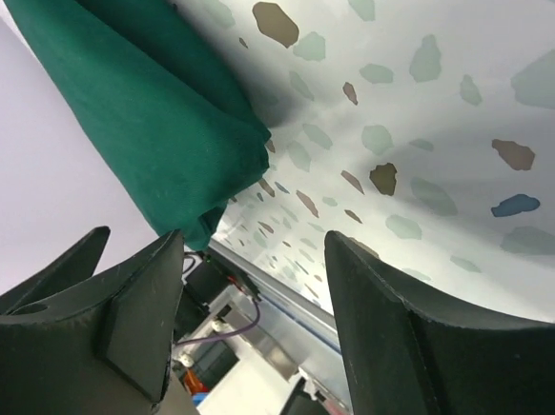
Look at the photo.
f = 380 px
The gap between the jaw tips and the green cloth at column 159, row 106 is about 6 cm.
